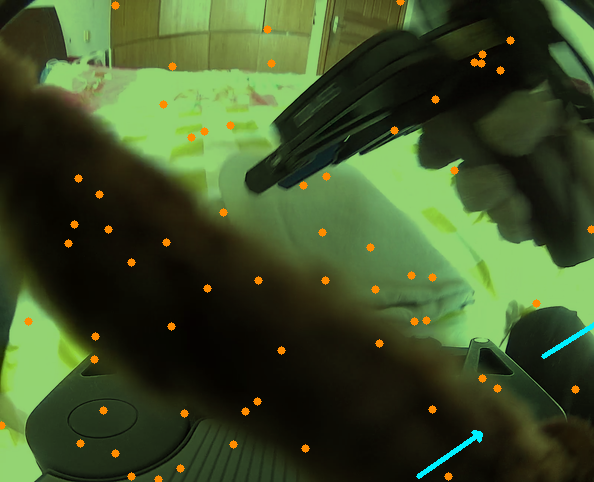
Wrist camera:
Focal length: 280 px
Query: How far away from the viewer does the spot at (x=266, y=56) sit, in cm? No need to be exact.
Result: 186cm
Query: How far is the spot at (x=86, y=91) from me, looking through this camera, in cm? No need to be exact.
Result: 68cm
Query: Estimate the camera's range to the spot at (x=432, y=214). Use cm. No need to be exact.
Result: 35cm
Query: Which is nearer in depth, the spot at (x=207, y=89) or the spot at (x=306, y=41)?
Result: the spot at (x=207, y=89)
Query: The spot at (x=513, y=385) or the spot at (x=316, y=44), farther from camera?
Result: the spot at (x=316, y=44)
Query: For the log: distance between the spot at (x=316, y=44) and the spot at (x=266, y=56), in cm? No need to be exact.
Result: 81cm
